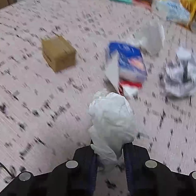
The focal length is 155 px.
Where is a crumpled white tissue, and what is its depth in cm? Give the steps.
Location: (111, 121)
Edges: (89, 134), (135, 124)
Span in pixels = sqrt((135 - 89)^2 + (134 - 124)^2) = 47 px
Actual span: about 3.3 cm
Distance from the camera = focal length * actual span / span in pixels = 155 * 3.3 / 47 = 10.9 cm
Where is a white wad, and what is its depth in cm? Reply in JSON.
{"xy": [150, 37], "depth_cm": 24.0}
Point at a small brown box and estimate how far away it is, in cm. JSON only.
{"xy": [58, 54], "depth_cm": 17.6}
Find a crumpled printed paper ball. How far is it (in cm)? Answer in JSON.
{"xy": [183, 76], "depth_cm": 18.8}
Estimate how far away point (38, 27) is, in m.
0.257
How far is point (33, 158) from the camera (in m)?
0.120
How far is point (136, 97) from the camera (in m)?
0.197
